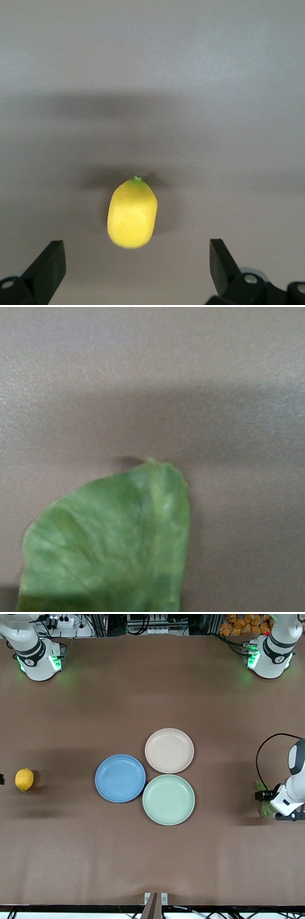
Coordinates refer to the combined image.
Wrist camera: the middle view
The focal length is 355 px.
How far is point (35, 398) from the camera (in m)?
0.140
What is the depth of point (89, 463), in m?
0.146
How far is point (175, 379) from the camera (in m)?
0.139
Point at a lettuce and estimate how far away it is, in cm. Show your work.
Location: (100, 586)
Endpoints: (22, 575), (180, 590)
Size in pixels = √((180 − 22)² + (590 − 575)²) = 159 px
True size ≈ 6.3 cm
Depth = focal length × true size / size in pixels = 355 × 6.3 / 159 = 14.1 cm
